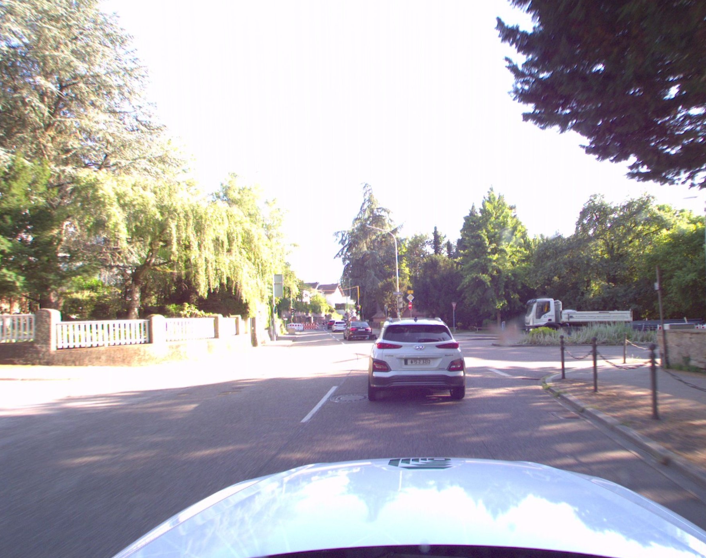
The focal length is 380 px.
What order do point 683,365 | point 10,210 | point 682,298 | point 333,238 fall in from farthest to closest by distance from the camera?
1. point 333,238
2. point 682,298
3. point 10,210
4. point 683,365

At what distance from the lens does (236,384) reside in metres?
9.45

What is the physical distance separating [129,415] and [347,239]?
61.8 metres

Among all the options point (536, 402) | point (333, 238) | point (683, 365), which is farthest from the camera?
point (333, 238)

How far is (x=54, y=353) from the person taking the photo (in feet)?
43.4

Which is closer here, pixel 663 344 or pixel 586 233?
pixel 663 344

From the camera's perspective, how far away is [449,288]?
39.7 m

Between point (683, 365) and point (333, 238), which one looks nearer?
point (683, 365)

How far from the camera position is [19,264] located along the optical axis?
1498 cm

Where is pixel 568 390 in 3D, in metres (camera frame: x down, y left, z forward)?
(2.10, -4.14, 6.59)

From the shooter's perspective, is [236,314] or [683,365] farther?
[236,314]

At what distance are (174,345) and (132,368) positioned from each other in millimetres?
1775

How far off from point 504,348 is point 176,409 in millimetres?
15508

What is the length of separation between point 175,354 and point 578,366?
1416 cm

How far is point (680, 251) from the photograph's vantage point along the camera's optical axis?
25.0 meters

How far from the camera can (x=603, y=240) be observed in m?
33.6

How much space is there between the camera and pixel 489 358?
13698 mm

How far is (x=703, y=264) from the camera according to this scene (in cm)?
2266

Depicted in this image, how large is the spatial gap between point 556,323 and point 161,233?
21253 millimetres

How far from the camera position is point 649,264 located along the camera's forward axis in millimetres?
27400

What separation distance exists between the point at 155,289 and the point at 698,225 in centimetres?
3549

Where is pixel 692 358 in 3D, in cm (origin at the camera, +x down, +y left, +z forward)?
(191, -845, 814)

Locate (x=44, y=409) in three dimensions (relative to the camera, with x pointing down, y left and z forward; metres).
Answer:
(2.28, 5.24, 7.41)
